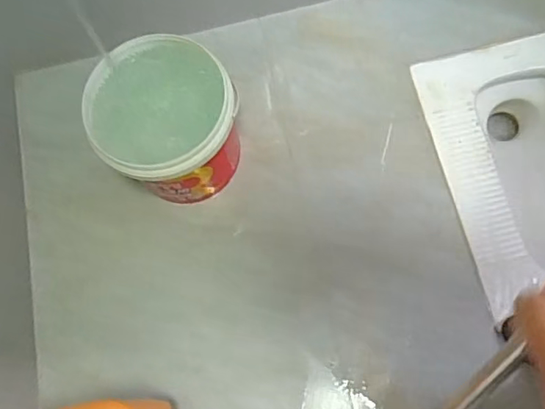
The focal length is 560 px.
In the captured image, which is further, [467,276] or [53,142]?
[53,142]

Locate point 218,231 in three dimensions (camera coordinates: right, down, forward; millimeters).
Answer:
(-117, 58, 1218)

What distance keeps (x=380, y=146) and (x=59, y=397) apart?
87.0cm

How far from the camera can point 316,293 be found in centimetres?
115.7

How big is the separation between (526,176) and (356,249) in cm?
51.3

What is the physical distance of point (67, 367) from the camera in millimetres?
1154

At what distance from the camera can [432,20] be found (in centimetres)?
130.3

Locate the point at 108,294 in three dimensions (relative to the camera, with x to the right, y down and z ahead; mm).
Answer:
(-345, 189, 1182)

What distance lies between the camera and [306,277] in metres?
1.169

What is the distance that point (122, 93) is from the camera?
103.7cm

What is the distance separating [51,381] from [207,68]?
0.718 metres

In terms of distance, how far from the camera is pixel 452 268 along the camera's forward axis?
1.140 meters

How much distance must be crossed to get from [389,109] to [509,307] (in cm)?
48.3

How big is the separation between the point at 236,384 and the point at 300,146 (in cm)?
51.9

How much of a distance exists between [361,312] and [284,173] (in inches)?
13.27

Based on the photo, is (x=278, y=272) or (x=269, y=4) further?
(x=269, y=4)

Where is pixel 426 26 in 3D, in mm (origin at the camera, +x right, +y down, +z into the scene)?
(356, -412, 1300)

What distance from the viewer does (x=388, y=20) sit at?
1.304 m

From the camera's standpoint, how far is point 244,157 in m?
1.242

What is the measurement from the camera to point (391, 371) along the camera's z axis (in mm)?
1092

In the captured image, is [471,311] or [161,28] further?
[161,28]
